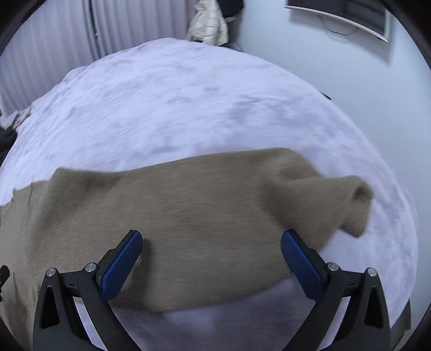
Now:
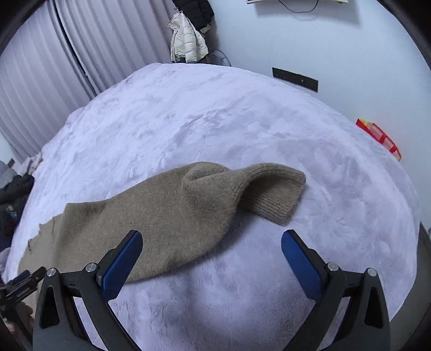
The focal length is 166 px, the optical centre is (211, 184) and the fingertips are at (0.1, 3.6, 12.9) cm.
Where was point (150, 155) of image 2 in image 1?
[192, 126]
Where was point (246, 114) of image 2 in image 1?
[310, 115]
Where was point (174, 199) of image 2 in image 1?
[250, 195]
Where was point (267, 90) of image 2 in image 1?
[321, 97]
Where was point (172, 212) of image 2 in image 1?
[247, 212]
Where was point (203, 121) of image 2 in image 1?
[265, 106]
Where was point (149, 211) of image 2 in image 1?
[211, 204]
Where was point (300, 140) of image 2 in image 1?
[361, 158]
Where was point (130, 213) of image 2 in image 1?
[173, 201]
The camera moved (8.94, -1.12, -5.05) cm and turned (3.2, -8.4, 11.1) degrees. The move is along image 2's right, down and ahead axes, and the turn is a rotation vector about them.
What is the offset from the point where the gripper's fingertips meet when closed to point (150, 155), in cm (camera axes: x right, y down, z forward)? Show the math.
Same point in image 1: (192, 126)
Lens distortion: small
Corrected for the turn = (192, 126) rotated by (-3.2, 8.4, -11.1) degrees = (207, 139)
Parallax in x = 207 - 150 = 57 px
Pixels from centre = 207 - 211 = -4 px
Depth = (focal length * move right - pixels from centre * move ahead) / parallax = (166 * 8.94 - (-4) * (-5.05)) / 57 = (1484.04 - 20.2) / 57 = 1463.84 / 57 = 25.7 cm
Right of the camera ≈ -9.9 cm
Down from the camera ≈ -4.7 cm
From the fingertips = (right, down, depth) - fingertips = (-9.9, -4.7, 25.7) - (0.1, 3.6, 12.9) = (-10.0, -8.3, 12.8) cm
Between the fingers? no
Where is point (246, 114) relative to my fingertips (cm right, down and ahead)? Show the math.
Same point in image 1: (310, 115)
Lens distortion: too large to triangulate
Depth ≈ 21.5 cm
Right of the camera ≈ 5.0 cm
Down from the camera ≈ -9.8 cm
From the fingertips = (right, down, depth) - fingertips = (5.0, -9.8, 21.5) - (0.1, 3.6, 12.9) = (4.9, -13.4, 8.6) cm
Between the fingers? no
